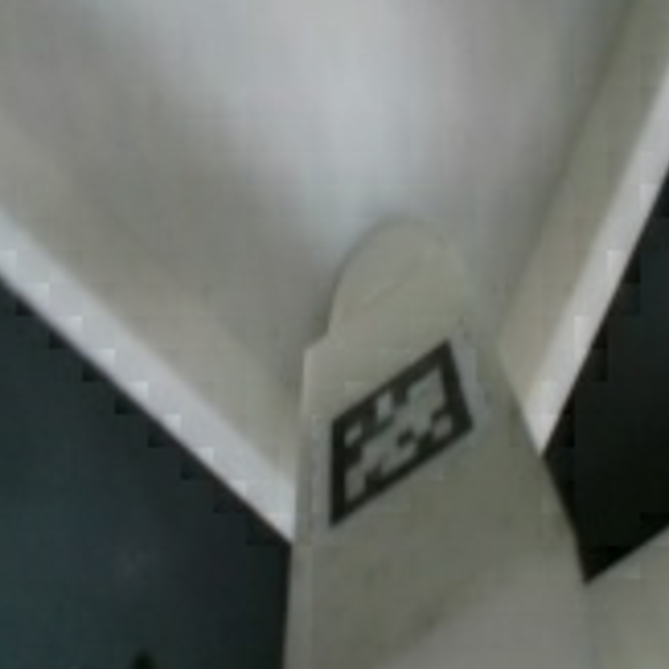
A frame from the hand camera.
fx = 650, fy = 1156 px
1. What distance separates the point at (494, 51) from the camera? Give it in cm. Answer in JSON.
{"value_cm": 14.0}
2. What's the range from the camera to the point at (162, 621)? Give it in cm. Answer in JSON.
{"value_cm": 16.8}
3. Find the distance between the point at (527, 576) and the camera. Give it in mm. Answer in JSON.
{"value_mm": 61}
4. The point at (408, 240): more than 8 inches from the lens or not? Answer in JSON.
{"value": false}
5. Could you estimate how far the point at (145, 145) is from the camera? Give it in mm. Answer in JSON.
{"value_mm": 144}
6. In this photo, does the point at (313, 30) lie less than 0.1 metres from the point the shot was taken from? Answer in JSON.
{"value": false}
